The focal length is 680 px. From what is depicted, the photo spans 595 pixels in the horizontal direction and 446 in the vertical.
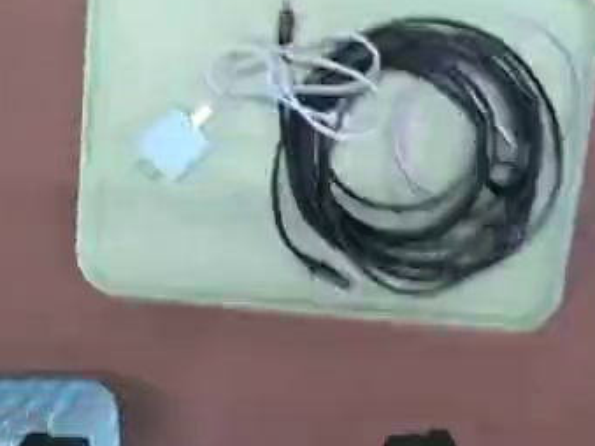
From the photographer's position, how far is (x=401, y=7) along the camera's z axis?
51.0 cm

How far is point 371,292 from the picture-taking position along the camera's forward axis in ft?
1.770

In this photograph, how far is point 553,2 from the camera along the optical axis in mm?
513

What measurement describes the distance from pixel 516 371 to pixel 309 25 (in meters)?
0.321

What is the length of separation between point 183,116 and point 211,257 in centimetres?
11.0

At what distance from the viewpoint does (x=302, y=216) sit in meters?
0.530

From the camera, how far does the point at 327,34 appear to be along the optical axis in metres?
0.512

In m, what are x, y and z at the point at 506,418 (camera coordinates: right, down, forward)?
(0.172, 0.162, 0.560)

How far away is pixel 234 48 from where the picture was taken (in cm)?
51.1

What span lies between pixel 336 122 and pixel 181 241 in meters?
0.151

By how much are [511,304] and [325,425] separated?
0.180 metres

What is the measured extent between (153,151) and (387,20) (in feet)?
0.663

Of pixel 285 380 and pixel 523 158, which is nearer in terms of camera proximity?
pixel 523 158

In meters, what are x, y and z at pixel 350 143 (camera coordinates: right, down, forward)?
(0.040, -0.061, 0.523)

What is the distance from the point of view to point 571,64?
52.0cm

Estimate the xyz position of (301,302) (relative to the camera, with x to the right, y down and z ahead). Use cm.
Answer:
(0.3, 6.3, 53.9)

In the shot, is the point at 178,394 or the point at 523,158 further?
the point at 178,394

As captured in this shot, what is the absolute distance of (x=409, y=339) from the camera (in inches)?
21.57

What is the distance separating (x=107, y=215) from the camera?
1.722ft

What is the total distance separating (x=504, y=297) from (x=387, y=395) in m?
0.124
